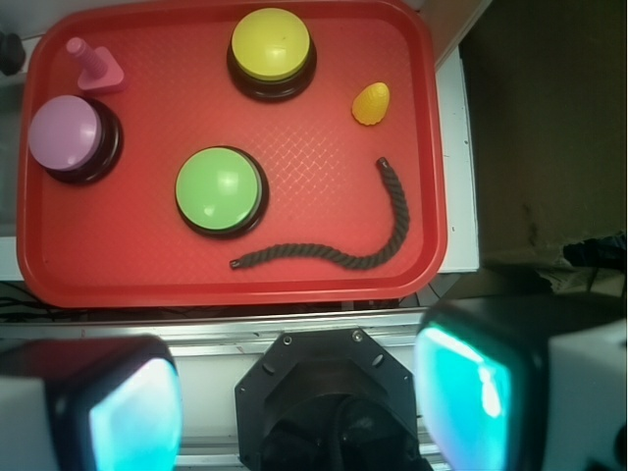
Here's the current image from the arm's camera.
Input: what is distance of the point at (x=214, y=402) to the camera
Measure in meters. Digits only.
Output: 0.303
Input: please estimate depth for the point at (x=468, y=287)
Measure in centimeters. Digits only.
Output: 31.7
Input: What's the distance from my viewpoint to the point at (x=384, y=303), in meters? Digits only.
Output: 0.311
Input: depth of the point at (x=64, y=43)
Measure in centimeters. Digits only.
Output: 31.6
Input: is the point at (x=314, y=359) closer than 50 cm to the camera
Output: yes
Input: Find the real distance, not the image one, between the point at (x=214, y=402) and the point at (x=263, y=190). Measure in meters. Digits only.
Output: 0.206
